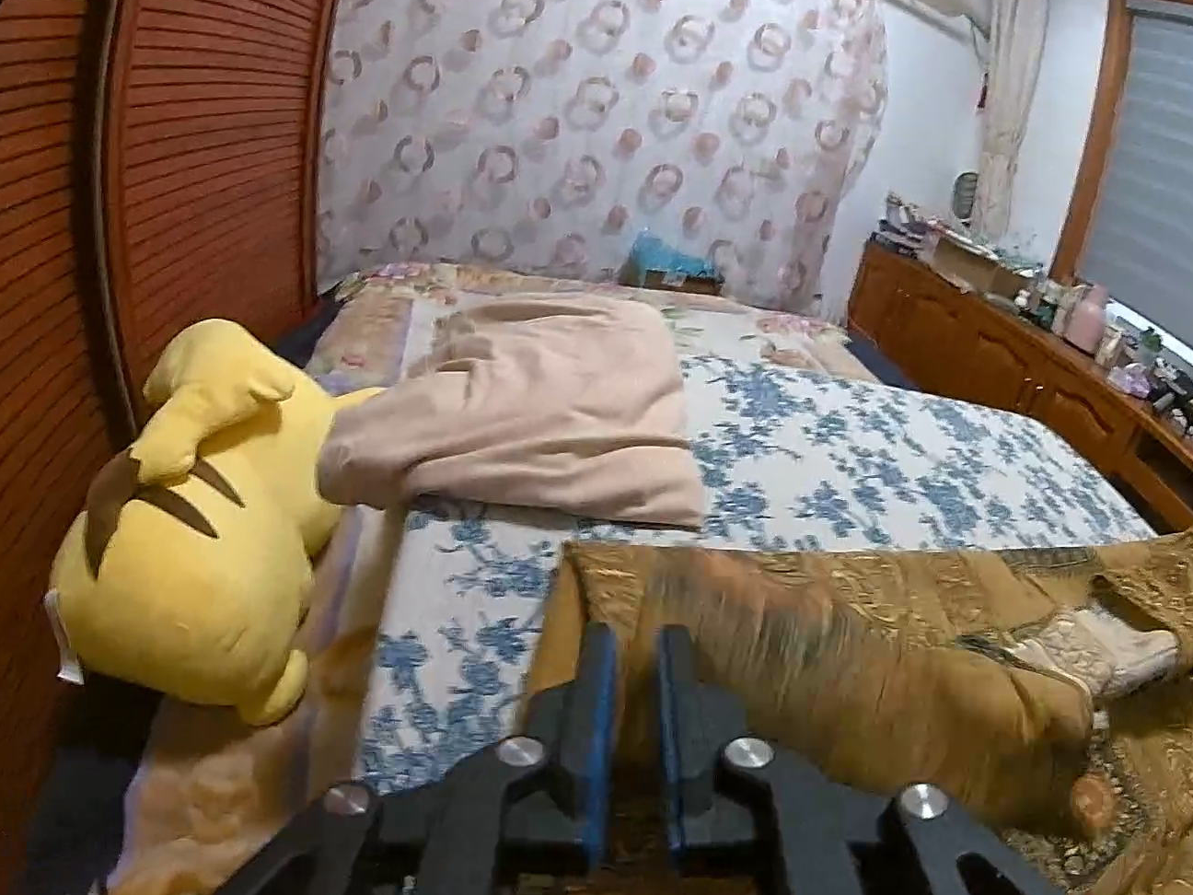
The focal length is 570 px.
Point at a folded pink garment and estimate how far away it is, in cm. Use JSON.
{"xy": [545, 419], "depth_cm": 28.5}
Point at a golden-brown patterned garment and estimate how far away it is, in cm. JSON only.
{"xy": [876, 649], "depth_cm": 14.5}
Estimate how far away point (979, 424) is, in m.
0.52
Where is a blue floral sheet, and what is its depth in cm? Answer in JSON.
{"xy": [876, 456], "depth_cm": 40.1}
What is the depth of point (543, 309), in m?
0.39
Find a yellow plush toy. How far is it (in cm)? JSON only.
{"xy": [186, 548], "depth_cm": 30.7}
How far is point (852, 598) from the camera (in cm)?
24.7
